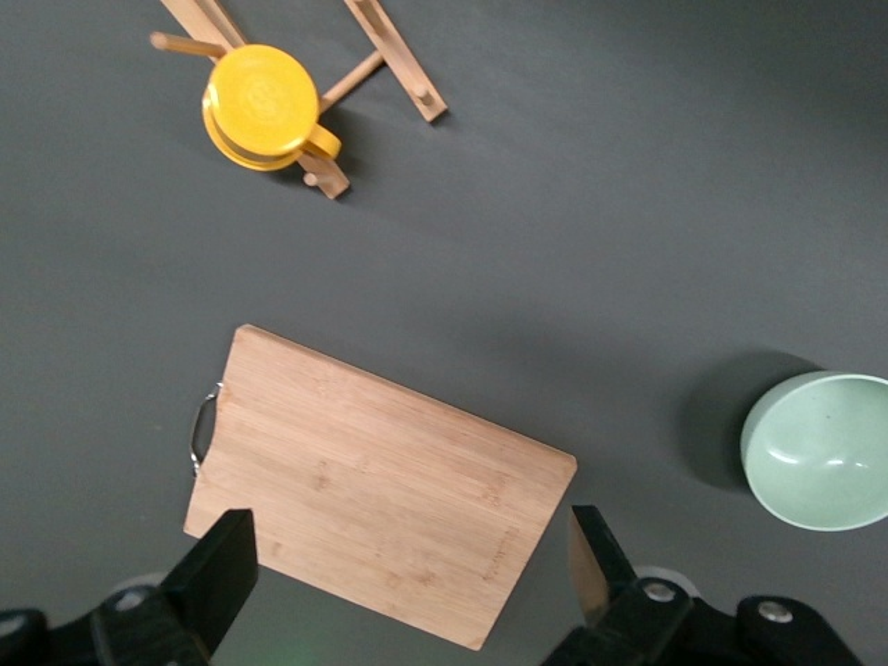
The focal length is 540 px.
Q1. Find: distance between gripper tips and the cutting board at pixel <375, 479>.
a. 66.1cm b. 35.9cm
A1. b

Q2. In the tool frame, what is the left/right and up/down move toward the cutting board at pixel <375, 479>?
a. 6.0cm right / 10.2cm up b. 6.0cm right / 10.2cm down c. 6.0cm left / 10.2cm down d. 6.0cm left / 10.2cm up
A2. c

